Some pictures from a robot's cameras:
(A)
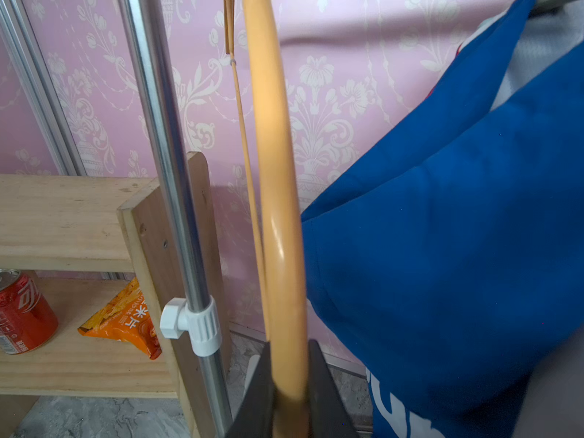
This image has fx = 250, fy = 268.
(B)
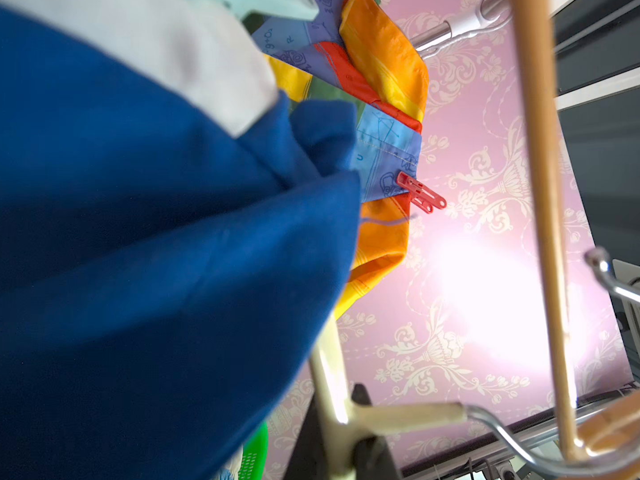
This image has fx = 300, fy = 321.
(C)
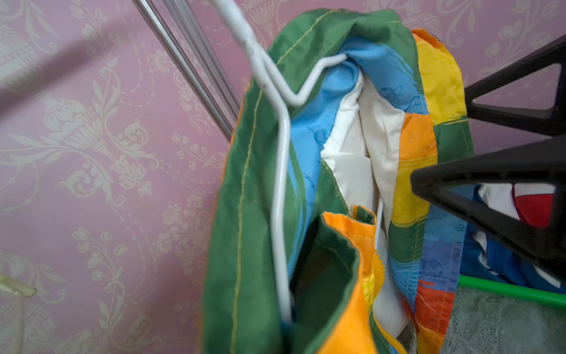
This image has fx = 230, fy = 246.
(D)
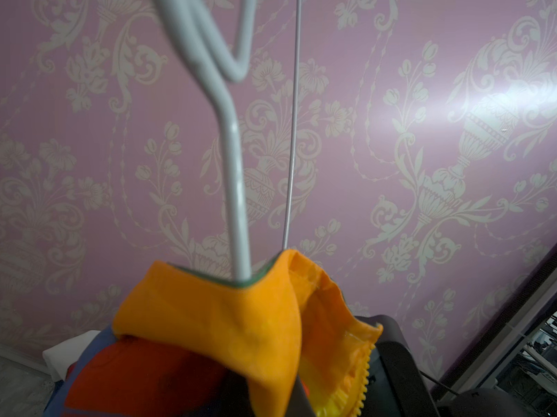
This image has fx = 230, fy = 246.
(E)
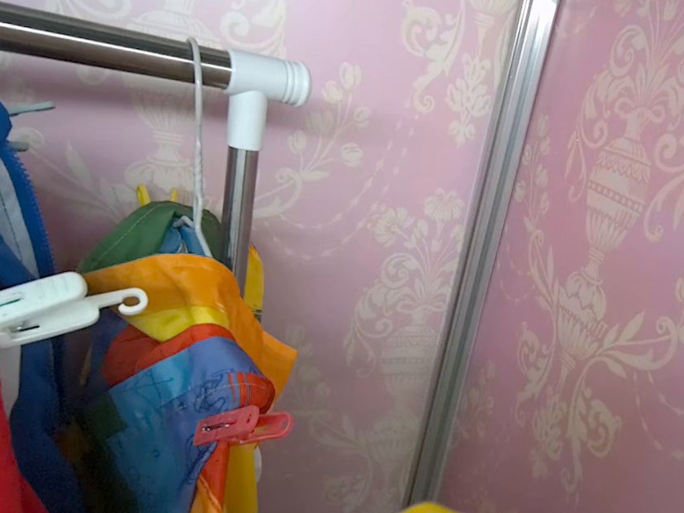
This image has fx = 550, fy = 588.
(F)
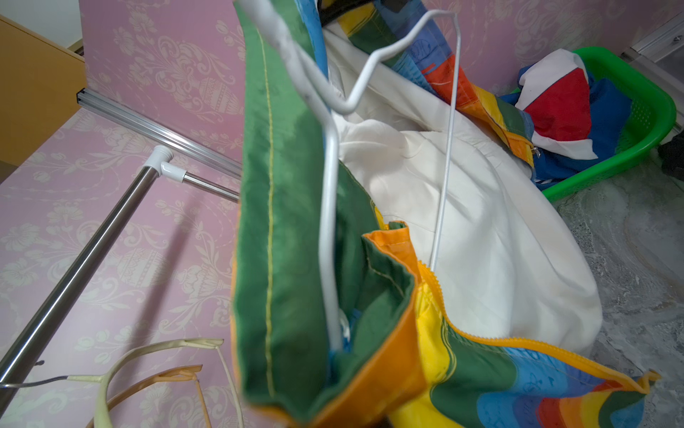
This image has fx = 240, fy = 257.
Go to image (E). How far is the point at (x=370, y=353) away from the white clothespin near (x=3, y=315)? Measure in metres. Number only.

0.462

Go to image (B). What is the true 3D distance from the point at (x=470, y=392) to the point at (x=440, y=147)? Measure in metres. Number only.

0.542

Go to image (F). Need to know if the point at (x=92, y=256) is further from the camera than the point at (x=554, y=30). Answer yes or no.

no

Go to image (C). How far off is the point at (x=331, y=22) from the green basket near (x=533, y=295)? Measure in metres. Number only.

0.491

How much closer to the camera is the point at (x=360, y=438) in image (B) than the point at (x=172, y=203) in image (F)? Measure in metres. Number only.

0.548

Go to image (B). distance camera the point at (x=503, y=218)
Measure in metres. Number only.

0.622

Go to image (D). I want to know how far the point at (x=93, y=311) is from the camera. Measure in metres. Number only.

0.394

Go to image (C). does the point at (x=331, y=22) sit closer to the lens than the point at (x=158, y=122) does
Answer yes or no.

yes

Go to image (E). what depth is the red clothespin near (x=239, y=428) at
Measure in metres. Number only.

0.320

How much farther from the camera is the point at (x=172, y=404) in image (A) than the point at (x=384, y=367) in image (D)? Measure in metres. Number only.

0.418

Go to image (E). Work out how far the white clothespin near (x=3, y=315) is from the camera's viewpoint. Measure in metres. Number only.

0.286

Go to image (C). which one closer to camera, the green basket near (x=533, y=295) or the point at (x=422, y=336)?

point at (x=422, y=336)

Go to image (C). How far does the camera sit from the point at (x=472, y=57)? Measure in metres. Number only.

0.404

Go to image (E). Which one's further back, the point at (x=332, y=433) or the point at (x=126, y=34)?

point at (x=332, y=433)

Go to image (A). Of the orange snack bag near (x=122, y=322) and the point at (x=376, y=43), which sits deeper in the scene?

orange snack bag near (x=122, y=322)

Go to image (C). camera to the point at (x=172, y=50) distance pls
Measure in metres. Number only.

0.306

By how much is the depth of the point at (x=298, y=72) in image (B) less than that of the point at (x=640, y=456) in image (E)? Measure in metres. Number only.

0.121

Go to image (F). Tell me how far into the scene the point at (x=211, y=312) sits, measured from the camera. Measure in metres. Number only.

0.567

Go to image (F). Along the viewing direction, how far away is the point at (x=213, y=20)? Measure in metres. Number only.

0.476

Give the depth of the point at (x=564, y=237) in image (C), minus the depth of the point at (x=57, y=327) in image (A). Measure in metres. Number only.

-0.311

